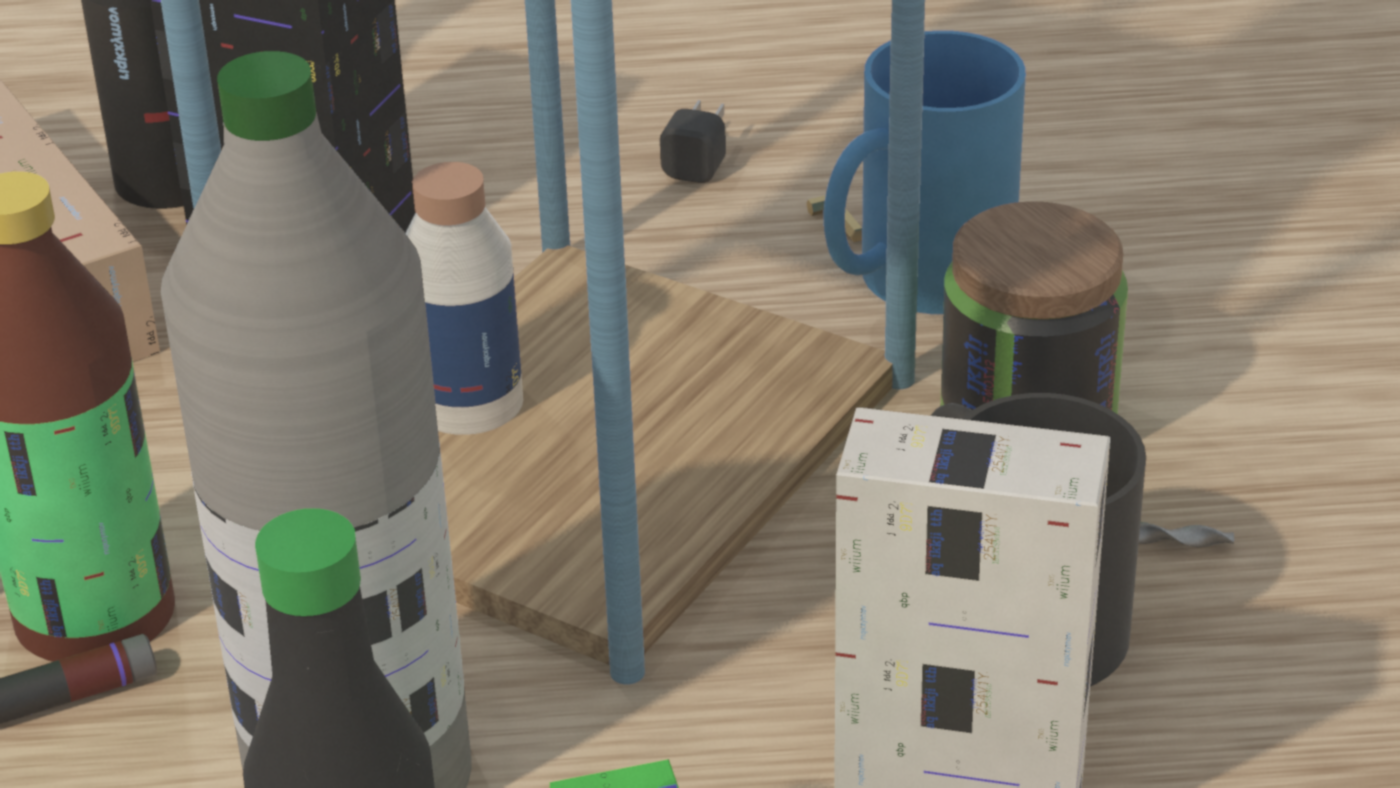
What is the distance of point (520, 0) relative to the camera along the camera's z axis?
1.57m

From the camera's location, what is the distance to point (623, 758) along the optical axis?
1080 millimetres

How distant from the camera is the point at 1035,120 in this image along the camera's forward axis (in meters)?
1.46

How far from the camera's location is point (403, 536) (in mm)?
969

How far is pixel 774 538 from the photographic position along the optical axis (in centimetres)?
118.5

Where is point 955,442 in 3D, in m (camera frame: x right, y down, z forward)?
(0.089, 0.017, 0.963)

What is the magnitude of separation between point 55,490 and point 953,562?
1.175 ft

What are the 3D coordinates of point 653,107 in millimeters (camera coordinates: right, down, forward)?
(-25, -153, 1475)

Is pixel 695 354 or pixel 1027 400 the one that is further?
pixel 695 354

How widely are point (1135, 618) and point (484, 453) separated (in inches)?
11.48

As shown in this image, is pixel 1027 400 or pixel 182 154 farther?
pixel 182 154

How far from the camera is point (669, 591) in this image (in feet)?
3.73

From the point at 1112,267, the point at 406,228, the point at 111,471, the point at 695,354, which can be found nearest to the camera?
the point at 111,471

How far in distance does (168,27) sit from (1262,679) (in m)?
0.50

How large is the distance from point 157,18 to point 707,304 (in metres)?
0.29

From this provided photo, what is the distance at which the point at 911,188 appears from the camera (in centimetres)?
120.4

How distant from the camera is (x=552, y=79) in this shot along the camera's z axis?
4.225ft
